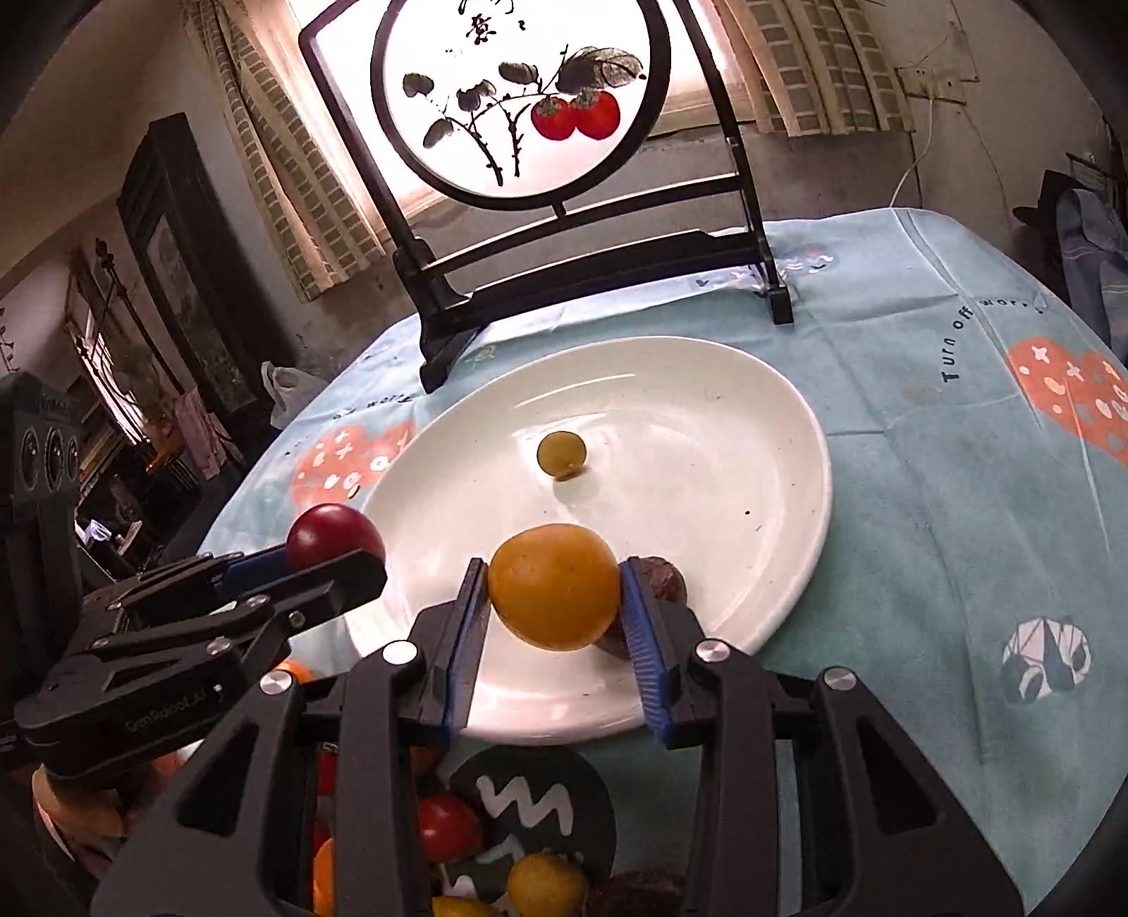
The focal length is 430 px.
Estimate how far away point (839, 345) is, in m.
0.24
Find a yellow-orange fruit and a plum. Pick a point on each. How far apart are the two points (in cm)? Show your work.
Yellow-orange fruit: at (554, 586), depth: about 10.5 cm
Plum: at (333, 533), depth: about 13.6 cm
Gap across the image: about 7.8 cm
Depth gap = 13.6 - 10.5 = 3.1 cm
Total distance = sqrt(gap across the image^2 + depth gap^2) = sqrt(7.8^2 + 3.1^2) = 8.4 cm
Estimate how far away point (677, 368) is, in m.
0.26
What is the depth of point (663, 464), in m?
0.23
